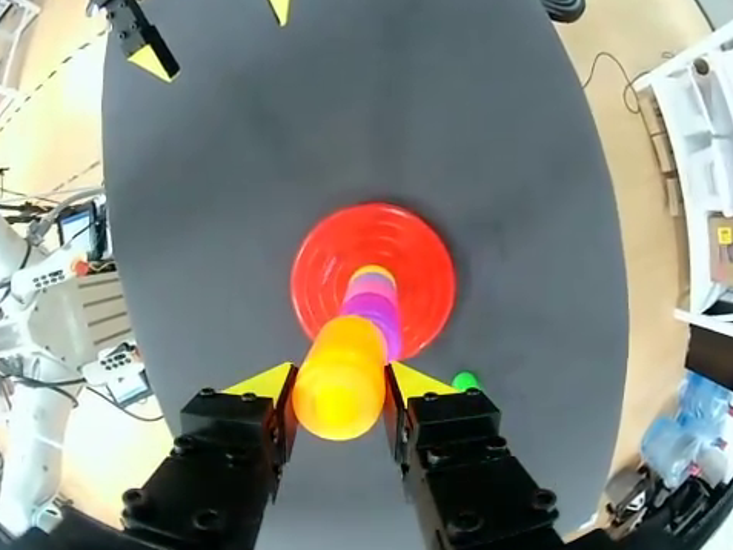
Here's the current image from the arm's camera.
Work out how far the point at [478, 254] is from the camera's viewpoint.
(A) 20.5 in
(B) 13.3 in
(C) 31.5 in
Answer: (B)
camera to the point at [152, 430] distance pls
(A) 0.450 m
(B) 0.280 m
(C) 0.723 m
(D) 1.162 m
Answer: (D)
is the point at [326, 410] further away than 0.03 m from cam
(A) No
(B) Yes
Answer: (B)
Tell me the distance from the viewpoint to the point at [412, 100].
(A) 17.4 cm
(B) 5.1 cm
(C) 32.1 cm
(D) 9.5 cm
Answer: (C)
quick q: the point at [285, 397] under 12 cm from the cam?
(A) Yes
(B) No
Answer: (A)
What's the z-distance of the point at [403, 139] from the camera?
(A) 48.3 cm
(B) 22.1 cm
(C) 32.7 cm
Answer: (C)
